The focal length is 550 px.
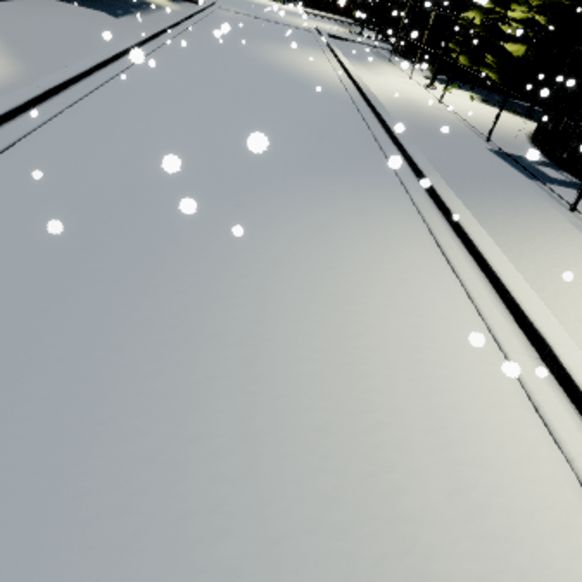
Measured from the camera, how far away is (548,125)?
1717 cm

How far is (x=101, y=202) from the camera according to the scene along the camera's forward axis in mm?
6783

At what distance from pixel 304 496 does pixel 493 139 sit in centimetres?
1575

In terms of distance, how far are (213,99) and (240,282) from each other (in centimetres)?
853

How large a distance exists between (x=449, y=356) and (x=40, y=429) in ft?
13.4

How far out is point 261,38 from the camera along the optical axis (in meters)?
26.4

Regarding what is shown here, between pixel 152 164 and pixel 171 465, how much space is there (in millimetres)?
5724

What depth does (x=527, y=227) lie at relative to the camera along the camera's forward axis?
35.5ft

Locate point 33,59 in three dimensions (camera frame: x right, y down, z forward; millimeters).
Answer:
(-6489, -5833, 12848)

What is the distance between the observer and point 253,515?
369 cm

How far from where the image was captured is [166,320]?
16.8ft

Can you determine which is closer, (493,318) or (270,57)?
(493,318)

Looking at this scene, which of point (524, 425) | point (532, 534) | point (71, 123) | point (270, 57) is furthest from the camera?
point (270, 57)

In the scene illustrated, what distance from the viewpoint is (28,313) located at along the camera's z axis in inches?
183

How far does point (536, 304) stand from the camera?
6.99 meters

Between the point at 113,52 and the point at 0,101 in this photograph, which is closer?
the point at 0,101

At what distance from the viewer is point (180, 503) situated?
359cm

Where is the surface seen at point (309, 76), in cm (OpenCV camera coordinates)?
(63, -787, 1976)

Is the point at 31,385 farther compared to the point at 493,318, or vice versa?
the point at 493,318

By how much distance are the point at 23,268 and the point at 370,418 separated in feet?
11.5

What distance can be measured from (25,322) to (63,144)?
4.57 m

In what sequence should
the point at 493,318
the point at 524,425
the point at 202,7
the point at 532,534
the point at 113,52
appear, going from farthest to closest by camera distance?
the point at 202,7, the point at 113,52, the point at 493,318, the point at 524,425, the point at 532,534

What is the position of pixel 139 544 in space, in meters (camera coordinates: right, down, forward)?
(-0.90, 1.46, 3.27)
